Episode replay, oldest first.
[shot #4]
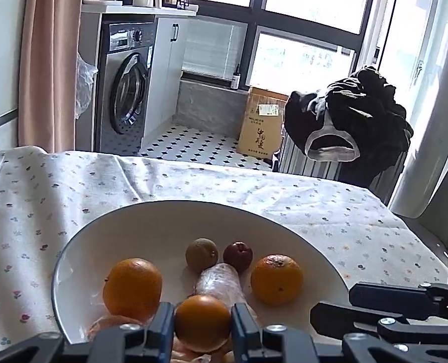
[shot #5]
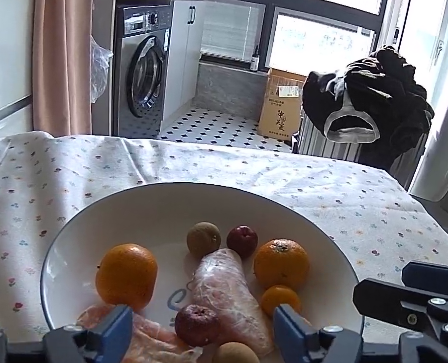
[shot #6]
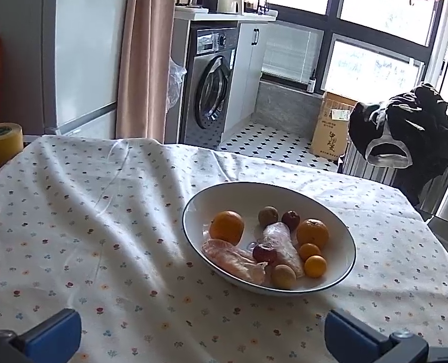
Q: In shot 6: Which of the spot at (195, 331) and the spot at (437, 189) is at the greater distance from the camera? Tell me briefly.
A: That's the spot at (437, 189).
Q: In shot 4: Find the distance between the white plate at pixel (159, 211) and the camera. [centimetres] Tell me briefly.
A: Around 30.9 centimeters.
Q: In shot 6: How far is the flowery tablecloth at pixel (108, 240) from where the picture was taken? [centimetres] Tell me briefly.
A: 40.5 centimeters, roughly.
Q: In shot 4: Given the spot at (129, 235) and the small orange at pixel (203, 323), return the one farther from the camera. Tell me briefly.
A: The spot at (129, 235) is more distant.
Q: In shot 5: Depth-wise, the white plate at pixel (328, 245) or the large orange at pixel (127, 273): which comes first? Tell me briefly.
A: The closer one is the large orange.
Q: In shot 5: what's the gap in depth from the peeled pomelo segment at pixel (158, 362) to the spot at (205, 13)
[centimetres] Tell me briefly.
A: Around 241.2 centimeters deeper.
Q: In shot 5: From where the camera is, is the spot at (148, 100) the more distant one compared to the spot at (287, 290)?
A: yep
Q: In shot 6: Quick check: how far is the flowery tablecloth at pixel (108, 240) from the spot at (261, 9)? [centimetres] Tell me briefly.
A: Roughly 271.4 centimeters.
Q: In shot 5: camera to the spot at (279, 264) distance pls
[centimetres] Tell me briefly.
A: The camera is 25.0 centimeters from the spot at (279, 264).
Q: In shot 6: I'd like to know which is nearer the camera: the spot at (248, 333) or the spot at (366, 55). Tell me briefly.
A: the spot at (248, 333)
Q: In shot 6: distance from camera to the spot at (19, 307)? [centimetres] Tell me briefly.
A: 30.3 centimeters from the camera.
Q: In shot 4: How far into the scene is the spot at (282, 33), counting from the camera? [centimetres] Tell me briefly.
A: Approximately 260.9 centimeters.
